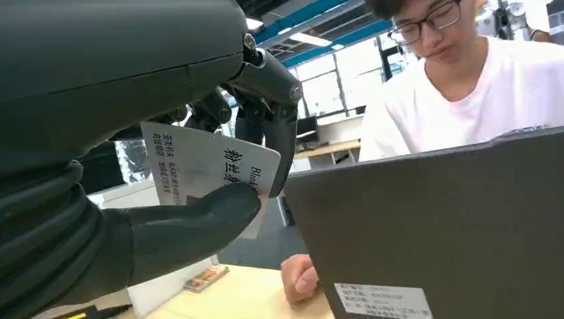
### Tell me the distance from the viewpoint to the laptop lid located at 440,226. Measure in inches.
5.5 inches

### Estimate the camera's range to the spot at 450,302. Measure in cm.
15.7 centimeters

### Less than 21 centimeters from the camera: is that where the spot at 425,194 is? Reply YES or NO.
YES

